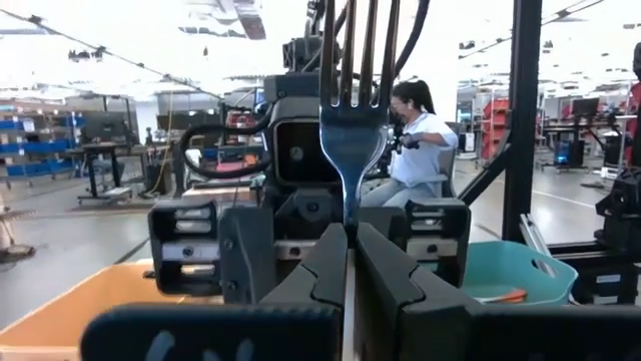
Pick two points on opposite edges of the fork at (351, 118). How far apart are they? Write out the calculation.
Real span ≈ 2.3 cm
Endpoints: (319, 116), (387, 121)
Span in the image = √((387 − 319)² + (121 − 116)²) = 68 px
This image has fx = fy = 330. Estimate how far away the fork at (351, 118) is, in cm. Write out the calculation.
Distance from the camera = focal length × real span / span in the image = 330 × 2.3 / 68 = 11.2 cm
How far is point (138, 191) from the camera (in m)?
5.228
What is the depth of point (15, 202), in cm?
468.6
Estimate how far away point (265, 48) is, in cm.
509.8
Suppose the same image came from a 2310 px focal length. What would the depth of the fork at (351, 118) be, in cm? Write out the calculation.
Distance from the camera = focal length × real span / span in the image = 2310 × 2.3 / 68 = 78.1 cm
